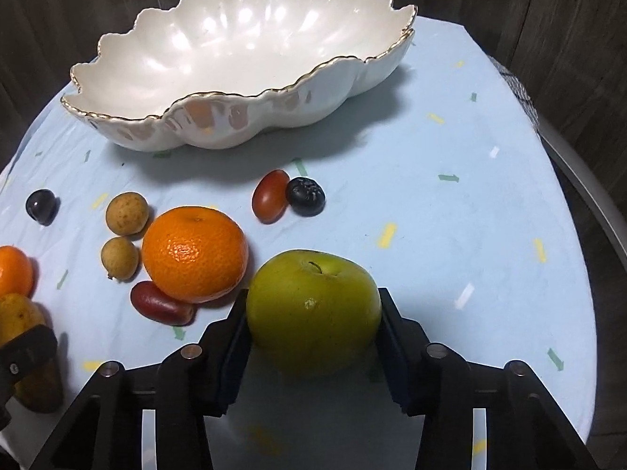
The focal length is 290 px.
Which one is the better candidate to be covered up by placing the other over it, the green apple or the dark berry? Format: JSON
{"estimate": "the dark berry"}
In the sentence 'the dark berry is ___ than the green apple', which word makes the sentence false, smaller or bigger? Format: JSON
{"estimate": "bigger"}
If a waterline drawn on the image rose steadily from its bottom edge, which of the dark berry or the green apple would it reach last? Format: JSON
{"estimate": "the dark berry"}
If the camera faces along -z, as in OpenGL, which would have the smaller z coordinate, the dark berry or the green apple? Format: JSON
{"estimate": "the dark berry"}
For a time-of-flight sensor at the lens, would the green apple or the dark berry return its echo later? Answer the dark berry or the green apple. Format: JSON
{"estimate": "the dark berry"}
